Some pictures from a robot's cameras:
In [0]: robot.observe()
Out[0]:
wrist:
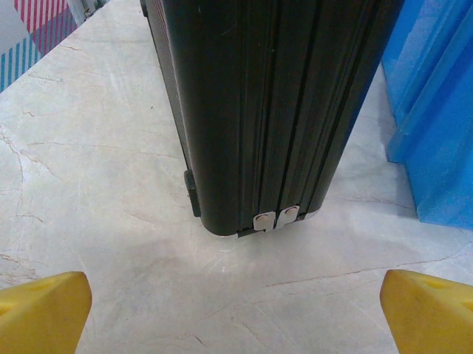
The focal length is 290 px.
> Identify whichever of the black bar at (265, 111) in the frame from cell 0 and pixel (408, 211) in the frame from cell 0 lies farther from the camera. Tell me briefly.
Looks like pixel (408, 211) in the frame from cell 0.
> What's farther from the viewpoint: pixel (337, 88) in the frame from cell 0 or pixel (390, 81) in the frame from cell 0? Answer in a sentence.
Pixel (390, 81) in the frame from cell 0 is deeper.
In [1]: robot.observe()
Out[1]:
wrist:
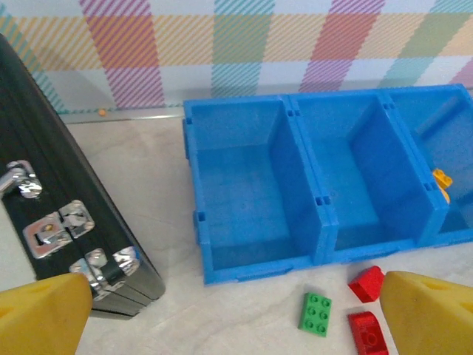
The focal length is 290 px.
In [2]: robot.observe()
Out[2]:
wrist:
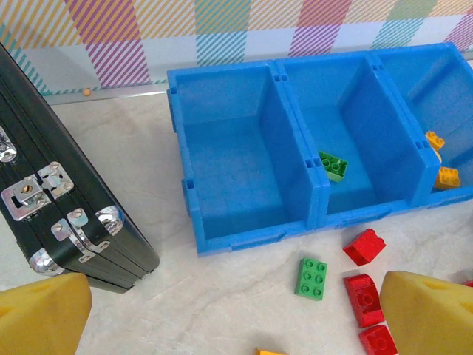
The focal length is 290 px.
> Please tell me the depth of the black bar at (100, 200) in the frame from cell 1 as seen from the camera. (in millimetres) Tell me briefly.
About 222 mm from the camera.
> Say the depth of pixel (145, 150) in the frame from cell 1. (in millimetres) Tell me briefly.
Roughly 490 mm.
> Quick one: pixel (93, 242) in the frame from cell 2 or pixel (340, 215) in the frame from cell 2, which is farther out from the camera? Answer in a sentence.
I think pixel (340, 215) in the frame from cell 2.
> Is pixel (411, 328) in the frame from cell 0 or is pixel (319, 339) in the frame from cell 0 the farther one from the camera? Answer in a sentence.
I think pixel (319, 339) in the frame from cell 0.
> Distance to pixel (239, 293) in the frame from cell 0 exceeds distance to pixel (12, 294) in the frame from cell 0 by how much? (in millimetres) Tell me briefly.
About 70 mm further away.
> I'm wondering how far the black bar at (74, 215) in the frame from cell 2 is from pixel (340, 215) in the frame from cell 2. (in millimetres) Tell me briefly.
Around 315 mm.
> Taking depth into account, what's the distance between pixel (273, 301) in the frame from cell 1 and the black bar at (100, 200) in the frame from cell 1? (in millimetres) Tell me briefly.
Estimated: 282 mm.
